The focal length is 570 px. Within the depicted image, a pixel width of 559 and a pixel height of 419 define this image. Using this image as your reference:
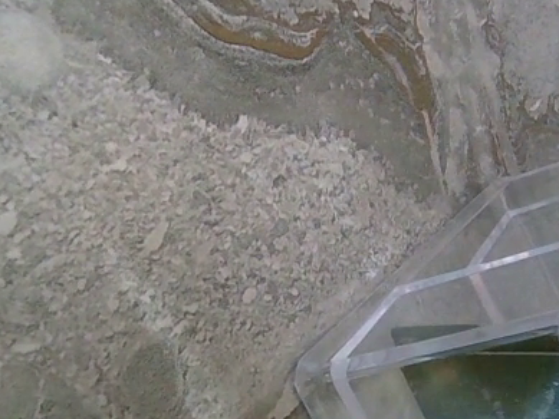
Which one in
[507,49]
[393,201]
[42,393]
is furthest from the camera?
[507,49]

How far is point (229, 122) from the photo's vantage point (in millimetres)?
109

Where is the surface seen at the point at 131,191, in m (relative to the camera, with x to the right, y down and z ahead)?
(-0.024, -0.003, 0.094)

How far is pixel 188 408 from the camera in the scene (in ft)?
0.301

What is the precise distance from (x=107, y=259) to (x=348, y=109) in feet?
0.220

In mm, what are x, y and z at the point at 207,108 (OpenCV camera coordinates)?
(-13, -19, 107)

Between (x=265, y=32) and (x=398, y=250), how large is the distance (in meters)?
0.057

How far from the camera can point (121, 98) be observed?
0.097 metres

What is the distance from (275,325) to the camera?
0.106 m

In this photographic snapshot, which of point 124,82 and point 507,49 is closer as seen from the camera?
point 124,82

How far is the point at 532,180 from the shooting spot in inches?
6.81

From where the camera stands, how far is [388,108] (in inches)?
5.51

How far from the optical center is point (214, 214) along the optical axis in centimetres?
10.3

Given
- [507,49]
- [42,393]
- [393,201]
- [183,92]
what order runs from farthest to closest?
[507,49] → [393,201] → [183,92] → [42,393]

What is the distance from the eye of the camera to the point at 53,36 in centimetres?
9.2

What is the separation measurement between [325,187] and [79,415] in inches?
2.59

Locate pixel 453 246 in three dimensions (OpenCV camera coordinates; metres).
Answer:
(0.044, 0.009, 0.141)

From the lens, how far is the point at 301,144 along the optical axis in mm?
120

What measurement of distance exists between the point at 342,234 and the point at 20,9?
0.234 ft

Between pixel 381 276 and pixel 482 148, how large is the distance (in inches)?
2.39

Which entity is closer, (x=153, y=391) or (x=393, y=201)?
(x=153, y=391)

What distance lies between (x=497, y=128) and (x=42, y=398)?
145mm

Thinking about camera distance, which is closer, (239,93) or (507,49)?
(239,93)
